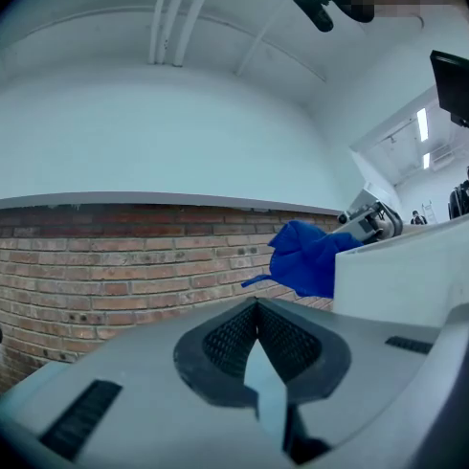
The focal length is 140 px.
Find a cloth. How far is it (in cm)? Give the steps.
Pixel: (304, 257)
Opposite edges: (295, 292), (312, 224)
Apparent size = √((312 − 295)² + (292 − 224)²) = 70 px
Physical size ≈ 9.1 cm
Distance = focal length × physical size ÷ apparent size = 140 × 9.1 ÷ 70 = 18.2 cm
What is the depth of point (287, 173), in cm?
92.1
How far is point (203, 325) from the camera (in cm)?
6.4
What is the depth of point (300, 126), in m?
1.358
